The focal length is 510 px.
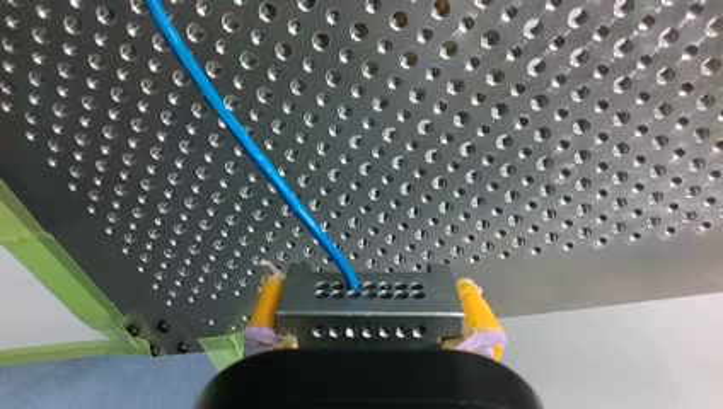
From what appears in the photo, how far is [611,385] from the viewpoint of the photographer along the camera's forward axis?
457mm

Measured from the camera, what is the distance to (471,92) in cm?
26.9

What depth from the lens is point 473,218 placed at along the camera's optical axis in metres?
0.327

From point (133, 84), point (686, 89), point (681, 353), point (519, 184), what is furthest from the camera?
point (681, 353)

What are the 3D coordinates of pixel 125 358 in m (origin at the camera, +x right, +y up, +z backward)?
(-0.276, -0.162, -0.597)

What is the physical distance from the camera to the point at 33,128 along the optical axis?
30.7cm

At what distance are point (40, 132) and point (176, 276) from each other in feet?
0.444

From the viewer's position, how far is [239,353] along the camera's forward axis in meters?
0.451

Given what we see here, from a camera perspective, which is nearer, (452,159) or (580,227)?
(452,159)

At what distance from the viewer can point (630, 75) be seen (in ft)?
0.841

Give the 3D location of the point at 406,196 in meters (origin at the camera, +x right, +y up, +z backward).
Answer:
(0.027, 0.014, -0.319)

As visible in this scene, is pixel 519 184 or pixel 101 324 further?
pixel 101 324

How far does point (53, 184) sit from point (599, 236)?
1.160 feet

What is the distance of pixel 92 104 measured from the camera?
296 mm

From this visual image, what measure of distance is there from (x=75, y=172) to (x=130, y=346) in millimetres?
197

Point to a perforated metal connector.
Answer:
(367,305)

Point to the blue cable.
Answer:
(248, 149)

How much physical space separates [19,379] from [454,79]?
0.614m

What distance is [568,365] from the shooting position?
17.43 inches
